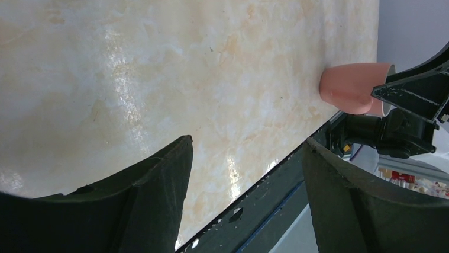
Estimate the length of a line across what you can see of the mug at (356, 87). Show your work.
Real size ≈ 7.8 cm
Endpoints: (354, 113), (358, 63)
Size in pixels = √((358 − 354)² + (113 − 63)²) = 50 px
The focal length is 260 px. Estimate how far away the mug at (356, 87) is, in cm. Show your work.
Distance from the camera = focal length × real size / size in pixels = 260 × 7.8 / 50 = 40.6 cm
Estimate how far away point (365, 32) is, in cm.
58.9
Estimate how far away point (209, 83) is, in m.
0.249
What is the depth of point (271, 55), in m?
0.321
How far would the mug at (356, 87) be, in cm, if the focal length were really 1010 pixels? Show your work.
Distance from the camera = focal length × real size / size in pixels = 1010 × 7.8 / 50 = 157.6 cm
